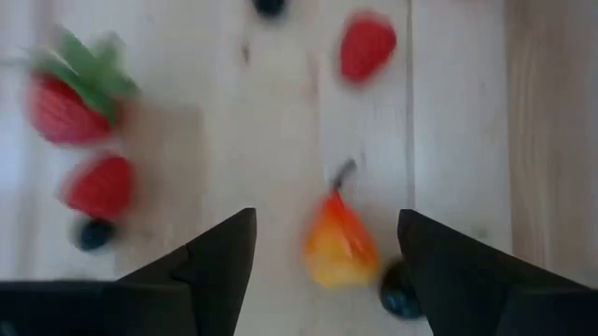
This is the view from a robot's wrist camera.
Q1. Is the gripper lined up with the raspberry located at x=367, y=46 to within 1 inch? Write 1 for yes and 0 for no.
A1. 0

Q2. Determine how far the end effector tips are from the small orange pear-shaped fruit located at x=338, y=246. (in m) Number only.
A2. 0.012

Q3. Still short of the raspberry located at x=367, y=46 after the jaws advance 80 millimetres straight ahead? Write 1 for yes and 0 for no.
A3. 0

